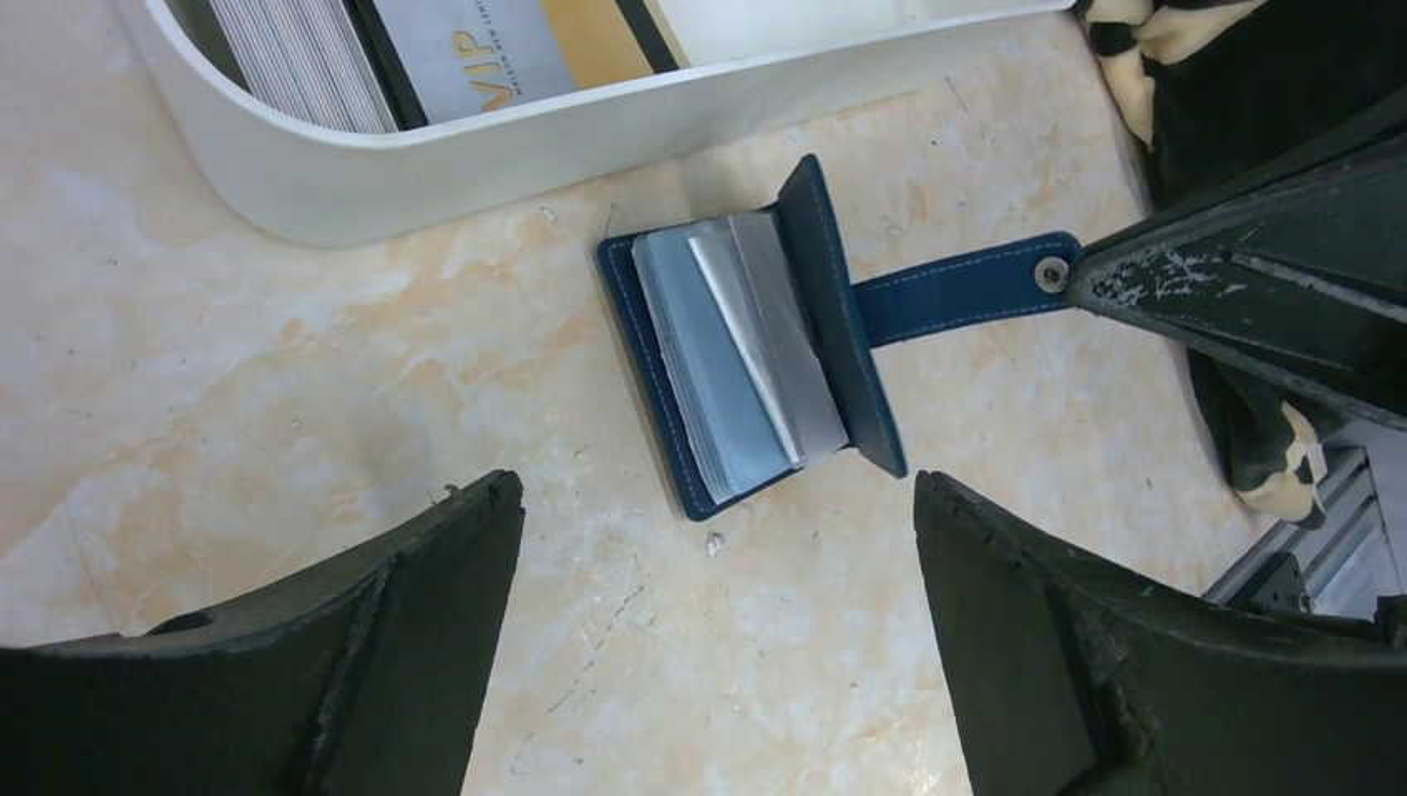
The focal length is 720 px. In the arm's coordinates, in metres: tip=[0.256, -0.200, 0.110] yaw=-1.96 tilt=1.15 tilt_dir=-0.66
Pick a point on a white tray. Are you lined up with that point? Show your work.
White tray: pixel (334, 189)
Going straight down, the gripper lands at: (558, 511)
Error right in the picture: about -0.076 m
Error up in the picture: about 0.066 m
Picture right, in the arm's axes = (cos(yaw), sin(yaw)) = (cos(-1.96), sin(-1.96)) = (-0.379, -0.925)
Picture up, in the arm's axes = (-sin(yaw), cos(yaw)) = (0.925, -0.379)
Move = error right * picture right + error up * picture up = -0.076 * (-0.379, -0.925) + 0.066 * (0.925, -0.379) = (0.090, 0.045) m
Goal = tip + move = (0.256, -0.200) + (0.090, 0.045) = (0.346, -0.155) m
Length of the move = sqrt(0.090^2 + 0.045^2) = 0.101 m
Lined up (within 0.02 m)? 0.101 >= 0.02, so no
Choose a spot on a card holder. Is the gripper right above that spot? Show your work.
Card holder: pixel (984, 286)
Going straight down, the gripper lands at: (558, 511)
Error right in the picture: about 0.079 m
Error up in the picture: about 0.058 m
Picture right, in the arm's axes = (cos(yaw), sin(yaw)) = (cos(-1.96), sin(-1.96)) = (-0.379, -0.925)
Picture up, in the arm's axes = (-sin(yaw), cos(yaw)) = (0.925, -0.379)
Move = error right * picture right + error up * picture up = 0.079 * (-0.379, -0.925) + 0.058 * (0.925, -0.379) = (0.024, -0.095) m
Goal = tip + move = (0.256, -0.200) + (0.024, -0.095) = (0.280, -0.295) m
Length of the move = sqrt(0.024^2 + (-0.095)^2) = 0.098 m
Lined up (within 0.02 m)? 0.098 >= 0.02, so no
